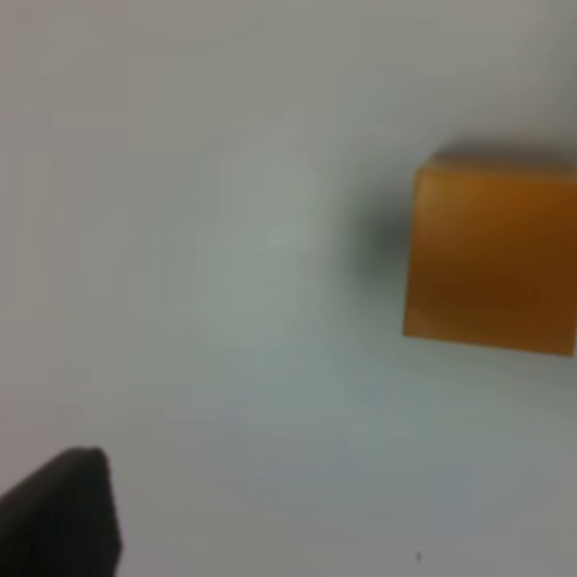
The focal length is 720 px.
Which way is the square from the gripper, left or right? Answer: right
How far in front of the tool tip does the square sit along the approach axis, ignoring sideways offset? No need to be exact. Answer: 59mm
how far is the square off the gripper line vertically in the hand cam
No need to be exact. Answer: up: 23mm
